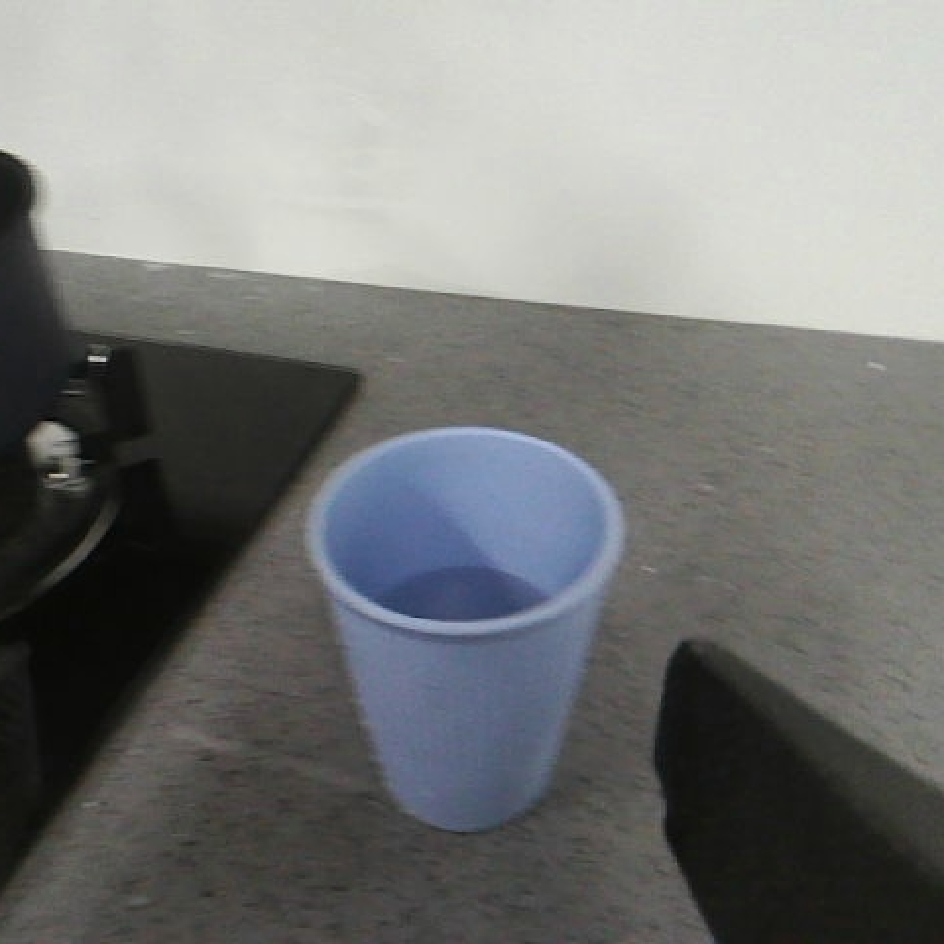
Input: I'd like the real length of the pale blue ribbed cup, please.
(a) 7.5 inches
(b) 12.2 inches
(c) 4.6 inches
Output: (c) 4.6 inches
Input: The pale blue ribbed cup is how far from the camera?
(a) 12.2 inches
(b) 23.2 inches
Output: (a) 12.2 inches
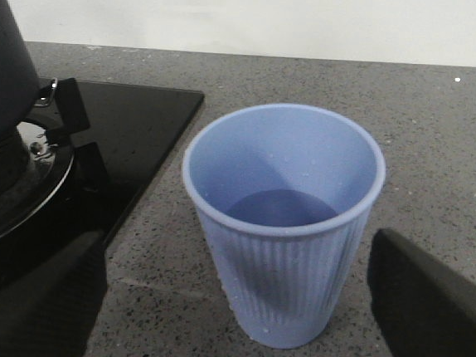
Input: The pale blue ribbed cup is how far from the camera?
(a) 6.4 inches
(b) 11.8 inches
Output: (a) 6.4 inches
